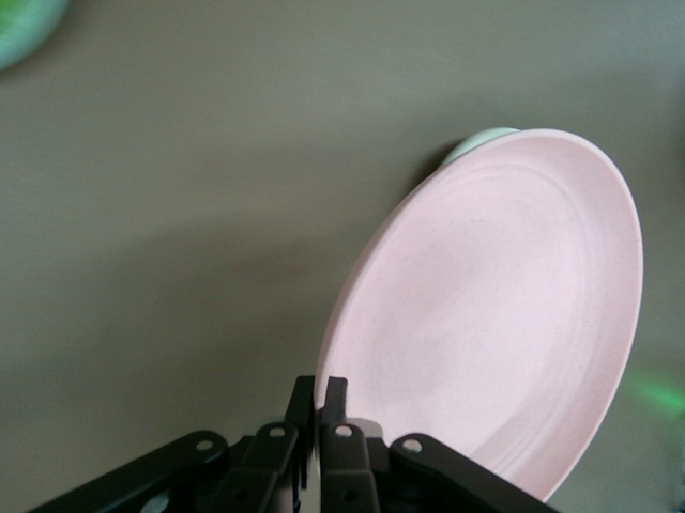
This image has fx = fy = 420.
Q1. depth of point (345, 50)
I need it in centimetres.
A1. 34.9 cm

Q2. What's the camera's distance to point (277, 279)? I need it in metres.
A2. 0.365 m

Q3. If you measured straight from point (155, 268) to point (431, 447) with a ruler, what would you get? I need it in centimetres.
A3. 27.6 cm

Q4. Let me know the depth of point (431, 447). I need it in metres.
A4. 0.111 m

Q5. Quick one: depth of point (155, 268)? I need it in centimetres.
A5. 32.2 cm

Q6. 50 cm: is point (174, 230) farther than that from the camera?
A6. no

